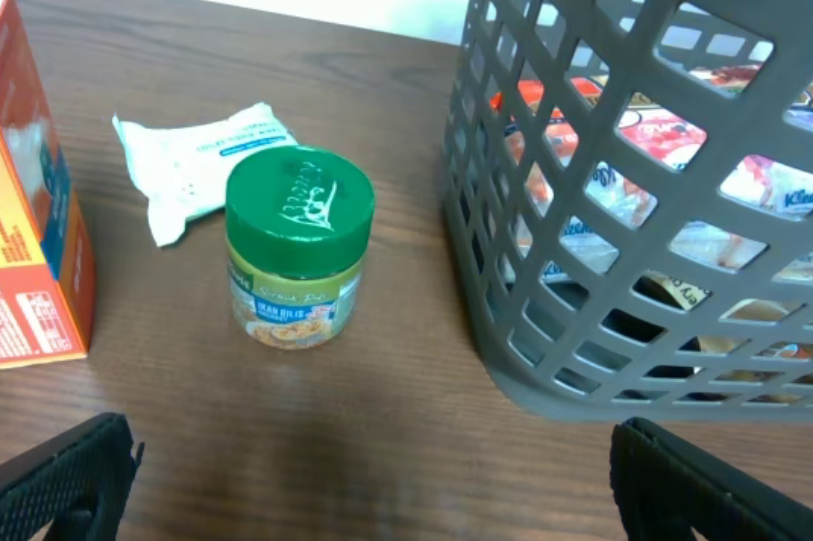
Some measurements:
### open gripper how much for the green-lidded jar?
about 6 cm

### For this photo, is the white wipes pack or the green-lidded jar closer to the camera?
the green-lidded jar

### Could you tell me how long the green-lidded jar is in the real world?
about 10 cm

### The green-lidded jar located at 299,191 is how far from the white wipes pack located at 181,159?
about 11 cm

